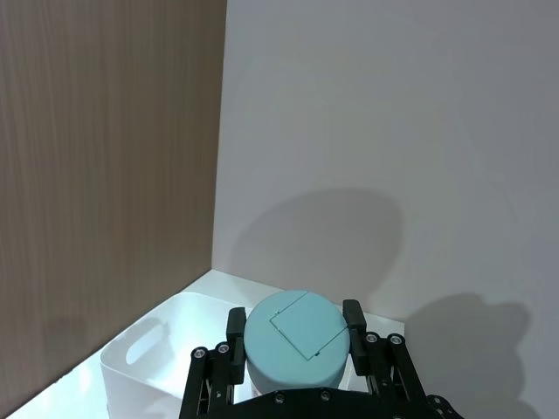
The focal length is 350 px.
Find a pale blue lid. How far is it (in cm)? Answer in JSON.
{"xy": [295, 331], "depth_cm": 16.4}
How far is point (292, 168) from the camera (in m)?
0.765
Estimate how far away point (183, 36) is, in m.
0.624
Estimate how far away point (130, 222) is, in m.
0.597
